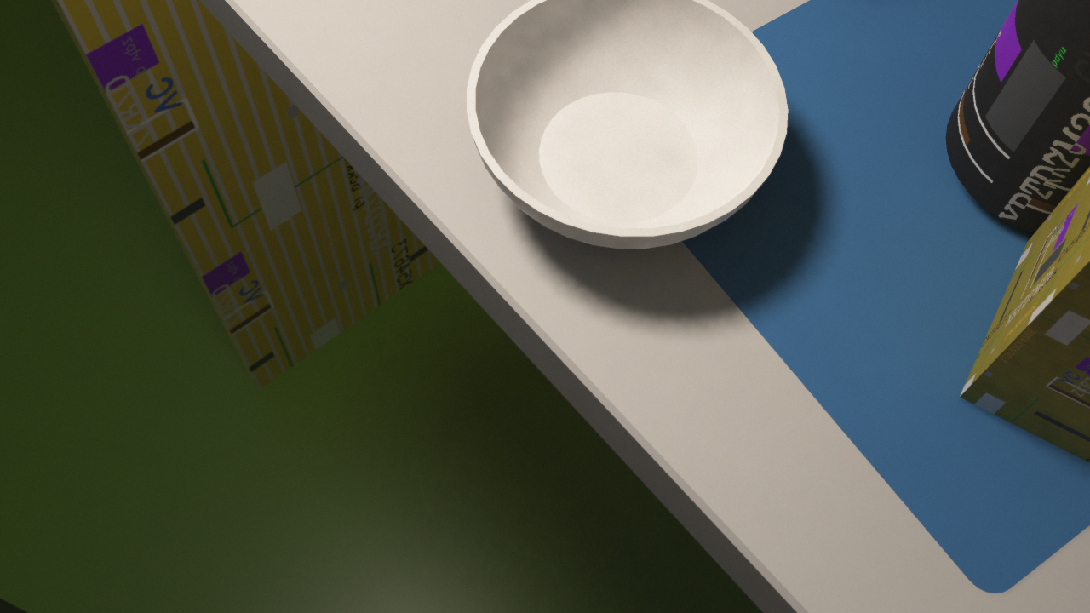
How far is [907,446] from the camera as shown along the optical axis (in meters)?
0.351

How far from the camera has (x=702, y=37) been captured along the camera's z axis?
39.6 cm

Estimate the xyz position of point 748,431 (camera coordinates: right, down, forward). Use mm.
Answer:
(66, 41, 352)

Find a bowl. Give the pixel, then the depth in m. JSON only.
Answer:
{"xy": [626, 117], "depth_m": 0.404}

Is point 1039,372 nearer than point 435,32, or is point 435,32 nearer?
point 1039,372

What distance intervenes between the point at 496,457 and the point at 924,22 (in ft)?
3.063

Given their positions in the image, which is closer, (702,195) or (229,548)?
(702,195)

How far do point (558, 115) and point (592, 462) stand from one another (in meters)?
0.931

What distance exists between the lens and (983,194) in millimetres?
384

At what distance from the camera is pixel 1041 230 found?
373 millimetres

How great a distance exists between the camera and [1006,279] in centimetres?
38.1

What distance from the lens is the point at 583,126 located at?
40.2 centimetres

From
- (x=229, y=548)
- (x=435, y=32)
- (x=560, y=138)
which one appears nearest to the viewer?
(x=560, y=138)

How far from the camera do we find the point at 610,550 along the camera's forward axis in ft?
4.093

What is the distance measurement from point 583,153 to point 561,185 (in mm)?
16

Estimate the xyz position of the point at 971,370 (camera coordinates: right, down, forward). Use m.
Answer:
(0.143, 0.022, 0.363)

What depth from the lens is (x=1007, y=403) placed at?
13.67 inches

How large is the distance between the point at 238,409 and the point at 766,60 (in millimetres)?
1061
